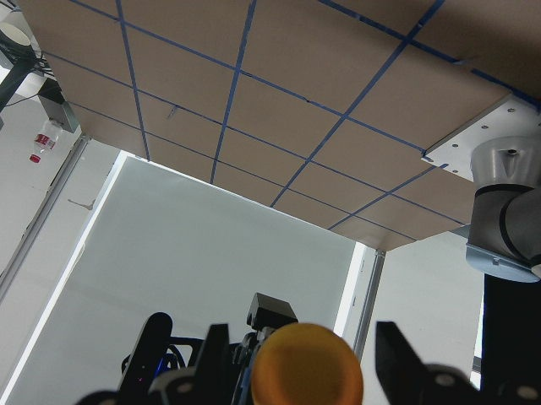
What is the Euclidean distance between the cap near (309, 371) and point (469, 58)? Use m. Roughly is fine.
0.60

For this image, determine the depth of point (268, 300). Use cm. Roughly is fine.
30

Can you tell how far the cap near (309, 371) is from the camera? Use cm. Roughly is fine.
14

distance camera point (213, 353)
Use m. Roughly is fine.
0.13

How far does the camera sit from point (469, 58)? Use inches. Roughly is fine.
23

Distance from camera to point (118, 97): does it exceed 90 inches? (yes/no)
No

